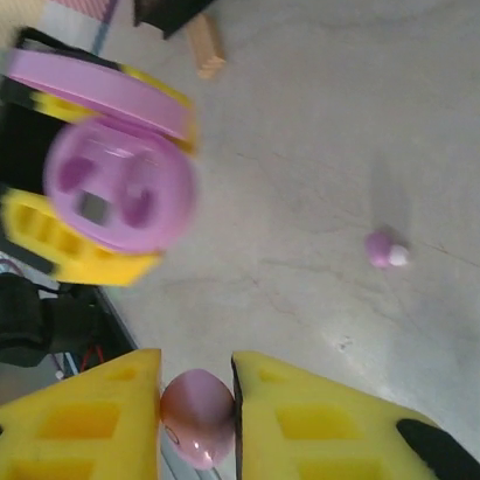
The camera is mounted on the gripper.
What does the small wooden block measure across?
30 millimeters.
